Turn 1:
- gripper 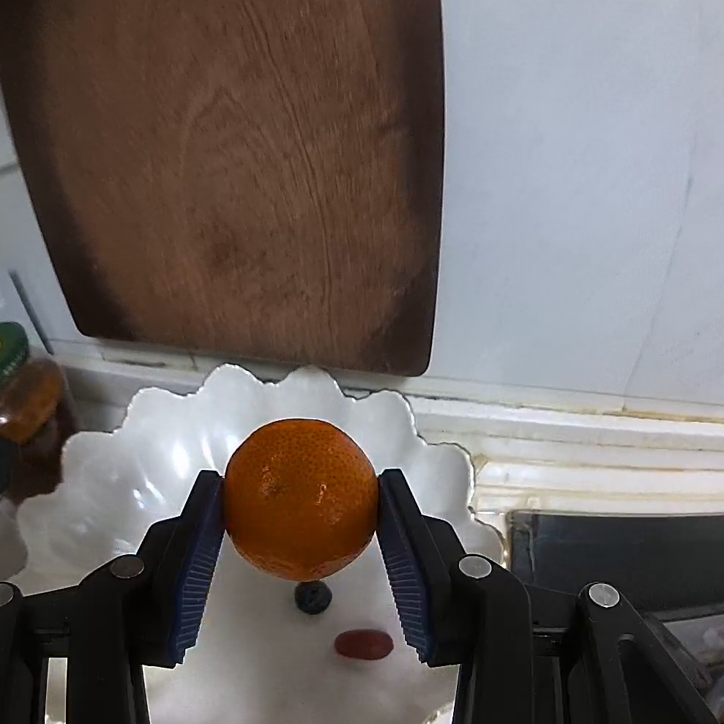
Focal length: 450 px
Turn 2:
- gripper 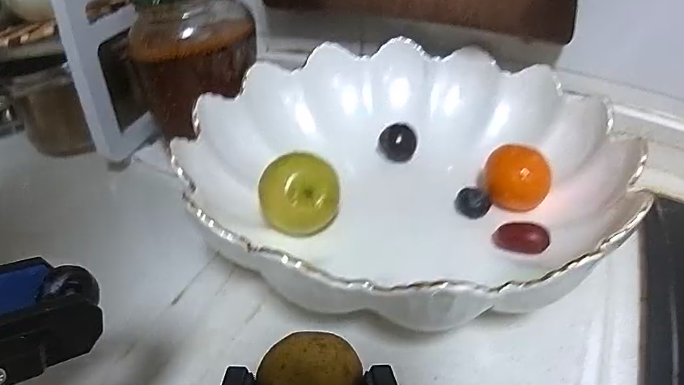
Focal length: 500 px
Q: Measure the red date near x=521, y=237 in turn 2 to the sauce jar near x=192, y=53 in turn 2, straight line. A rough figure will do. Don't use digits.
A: Two hundred fifty millimetres.
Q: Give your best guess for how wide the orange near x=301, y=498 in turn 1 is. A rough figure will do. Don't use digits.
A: Forty-three millimetres.
